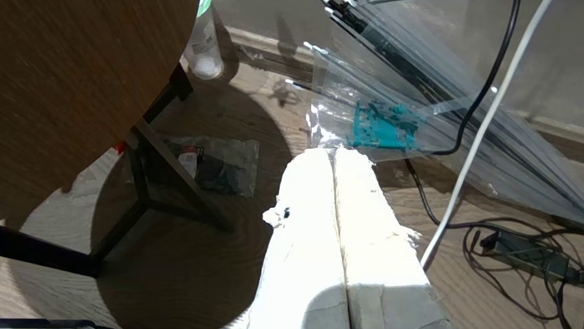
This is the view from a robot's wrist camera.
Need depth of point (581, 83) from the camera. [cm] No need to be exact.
Its depth is about 57 centimetres.
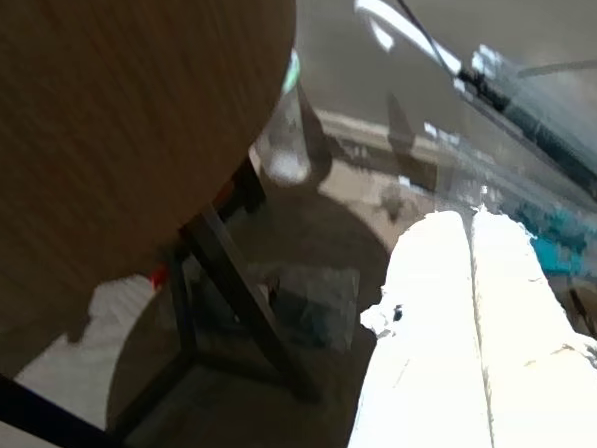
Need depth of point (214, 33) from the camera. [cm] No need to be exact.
Its depth is about 29 centimetres.
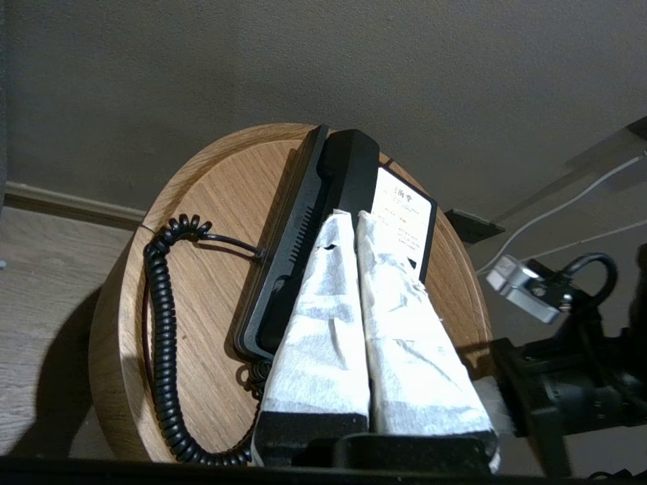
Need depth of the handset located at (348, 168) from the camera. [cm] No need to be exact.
Its depth is about 36 centimetres.
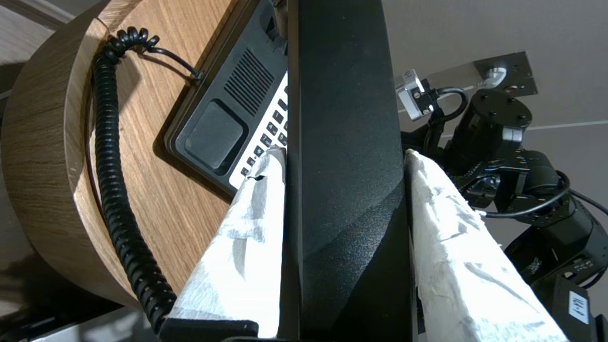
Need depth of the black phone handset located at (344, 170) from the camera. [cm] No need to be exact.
Its depth is about 10 centimetres.
